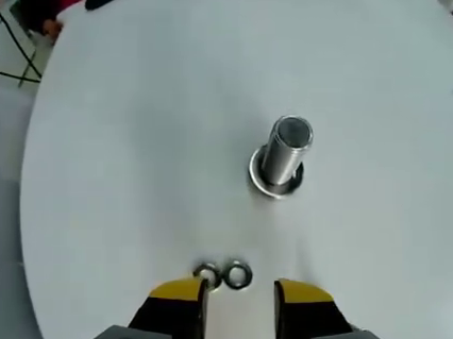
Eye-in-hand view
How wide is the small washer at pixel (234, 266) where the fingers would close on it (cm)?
Roughly 2 centimetres.
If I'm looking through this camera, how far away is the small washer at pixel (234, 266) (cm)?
Looks like 14 centimetres.
